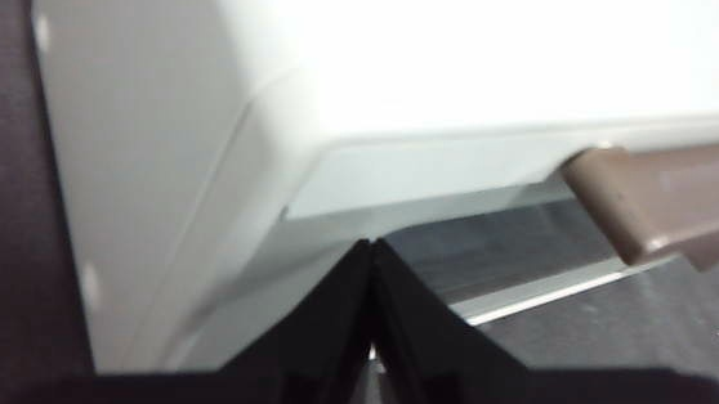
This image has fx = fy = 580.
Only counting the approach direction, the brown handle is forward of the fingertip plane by 2 cm.
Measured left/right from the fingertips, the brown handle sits 7 cm right.
